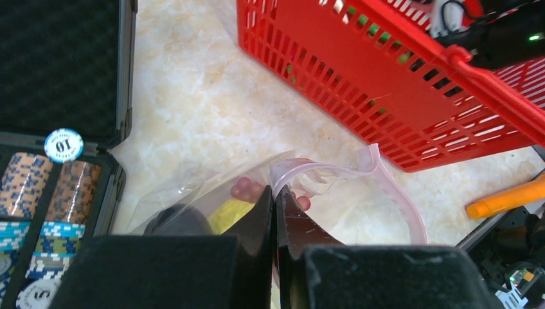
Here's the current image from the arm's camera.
pixel (428, 72) observed depth (m) = 0.310
pixel (375, 111) depth from viewpoint (m) = 0.404
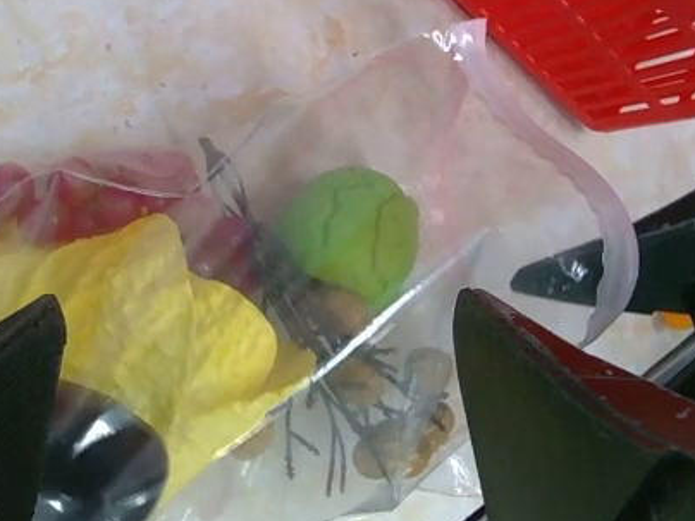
pixel (425, 28) observed depth (m) = 0.453
pixel (215, 434) depth from viewpoint (m) = 0.255
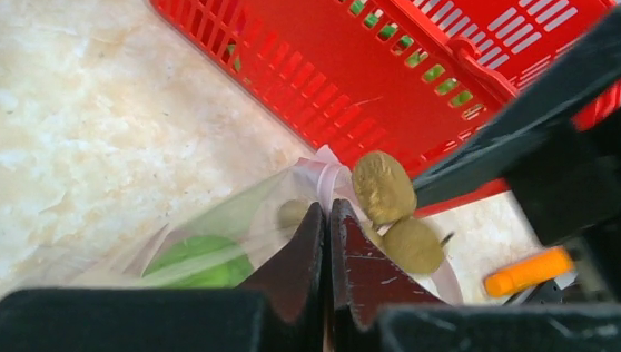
pixel (430, 60) observed depth (m) = 0.364
pixel (108, 175) depth from viewpoint (m) = 0.428
